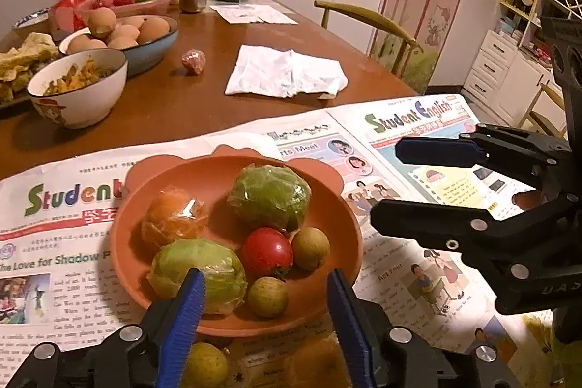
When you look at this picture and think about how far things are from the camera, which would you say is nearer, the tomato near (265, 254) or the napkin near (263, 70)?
The tomato

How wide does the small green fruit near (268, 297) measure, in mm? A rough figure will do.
Roughly 22mm

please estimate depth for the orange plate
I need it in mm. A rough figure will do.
Roughly 224mm

